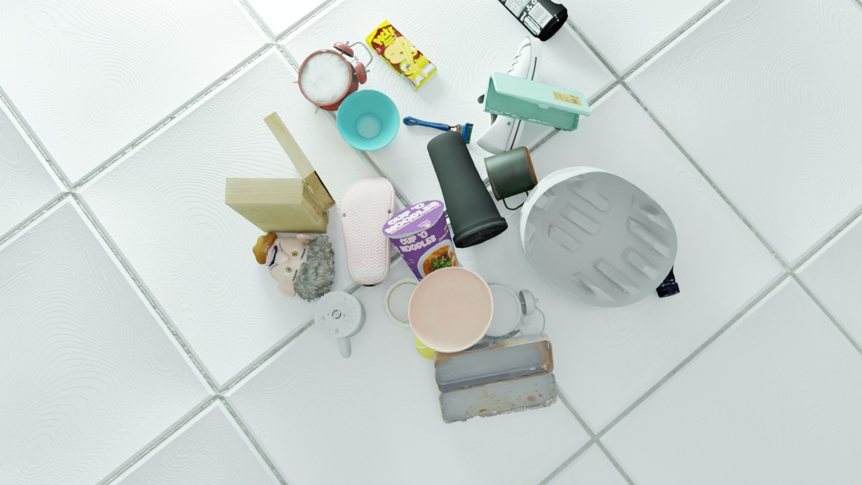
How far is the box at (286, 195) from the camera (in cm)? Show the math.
Edges: (234, 178), (323, 233)
Real span parallel to the image plane ≈ 18.5 cm
Apparent span = √((323 − 234)² + (233 − 178)²) = 105 px
Focal length ≈ 620 px
Distance = focal length × real span ÷ apparent span = 620 × 18.5 ÷ 105 = 109.2 cm
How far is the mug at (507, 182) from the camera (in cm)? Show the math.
Edges: (503, 151), (520, 207)
Real span parallel to the image plane ≈ 10.8 cm
Apparent span = √((520 − 503)² + (207 − 151)²) = 59 px
Distance = focal length × real span ÷ apparent span = 620 × 10.8 ÷ 59 = 113.5 cm
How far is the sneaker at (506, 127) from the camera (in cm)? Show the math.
Edges: (536, 42), (489, 153)
Real span parallel to the image plane ≈ 23.3 cm
Apparent span = √((536 − 489)² + (153 − 42)²) = 121 px
Distance = focal length × real span ÷ apparent span = 620 × 23.3 ÷ 121 = 119.4 cm
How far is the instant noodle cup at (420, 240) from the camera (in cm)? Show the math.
Edges: (409, 206), (434, 271)
Real span parallel to the image plane ≈ 12.7 cm
Apparent span = √((434 − 409)² + (271 − 206)²) = 70 px
Distance = focal length × real span ÷ apparent span = 620 × 12.7 ÷ 70 = 112.5 cm
